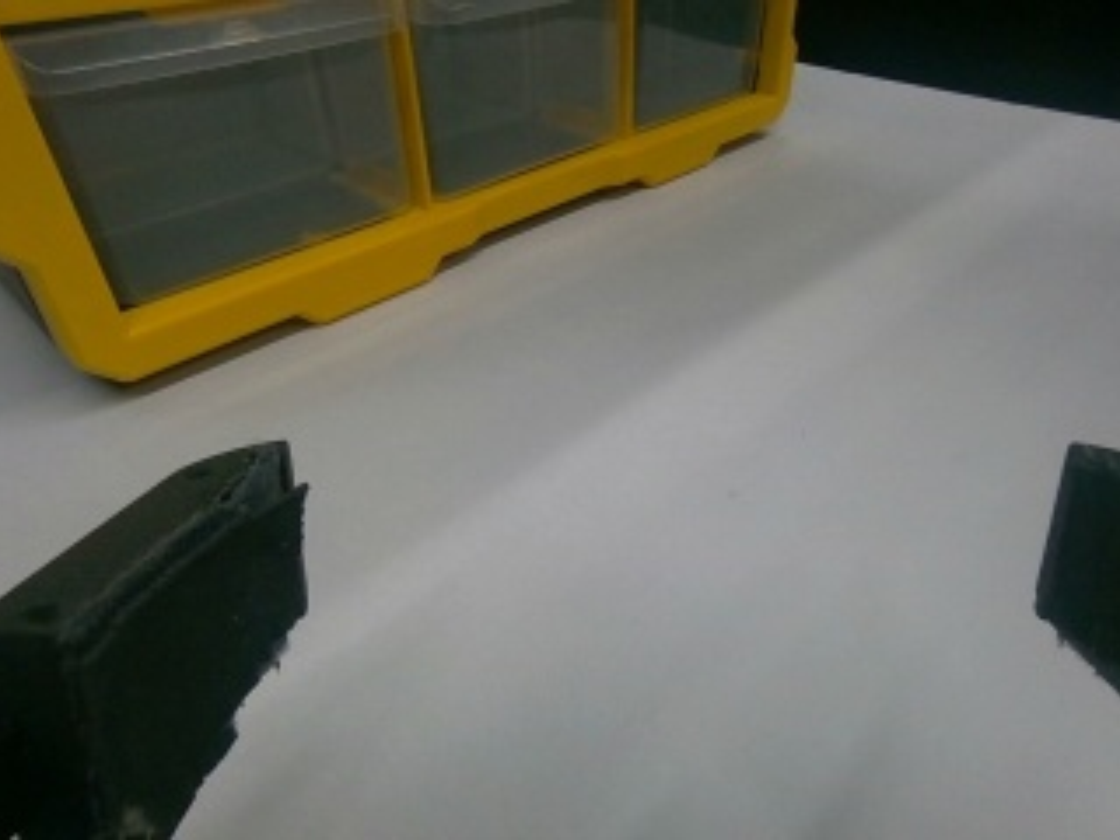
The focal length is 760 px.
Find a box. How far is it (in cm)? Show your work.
Pixel: (218, 113)
Opposite edges: (62, 169), (396, 127)
Apparent size = √((396 - 62)² + (169 - 127)²) = 337 px
True size ≈ 10.9 cm
Distance from the camera = focal length × true size / apparent size = 760 × 10.9 / 337 = 24.6 cm
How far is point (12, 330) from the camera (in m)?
0.279
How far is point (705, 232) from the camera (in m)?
0.349
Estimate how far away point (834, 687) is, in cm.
16.7
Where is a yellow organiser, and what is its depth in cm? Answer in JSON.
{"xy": [218, 166], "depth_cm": 24.0}
